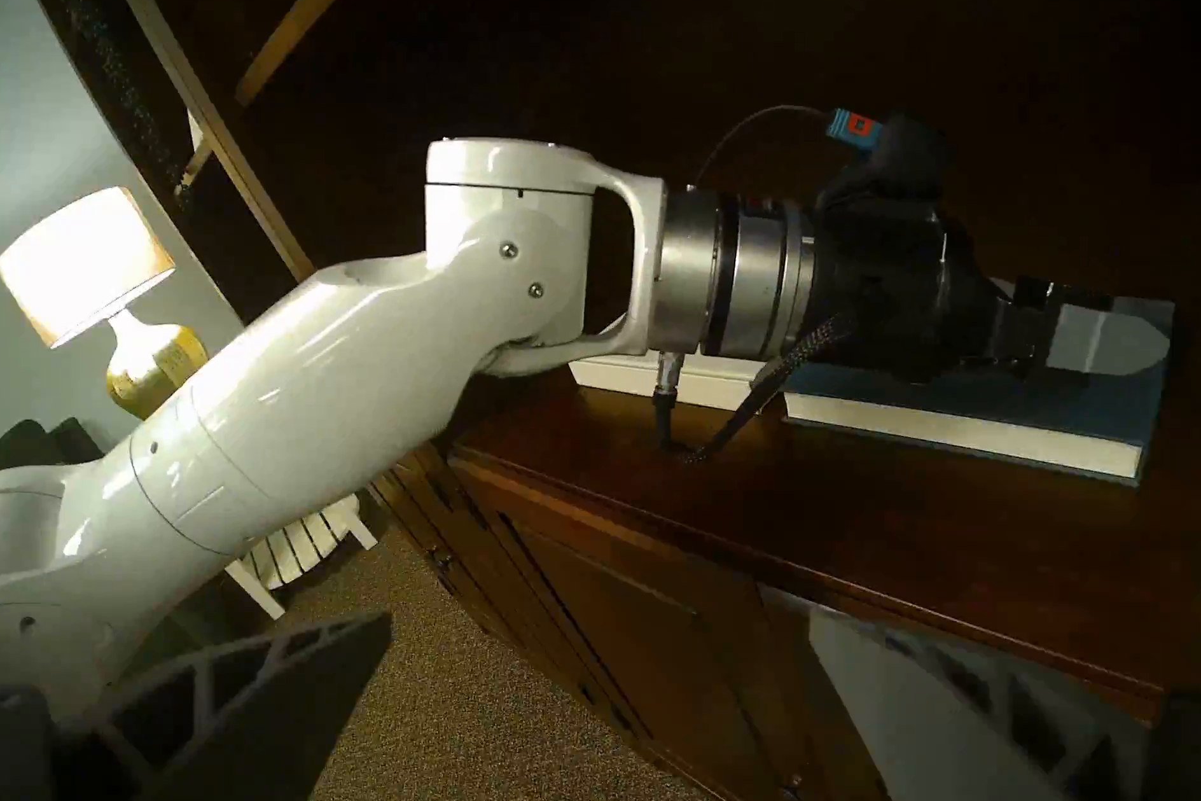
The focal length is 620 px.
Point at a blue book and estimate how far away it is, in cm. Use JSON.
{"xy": [1077, 422], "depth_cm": 32.2}
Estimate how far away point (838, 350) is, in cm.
26.4
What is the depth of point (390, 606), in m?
1.809
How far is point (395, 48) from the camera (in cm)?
55.8
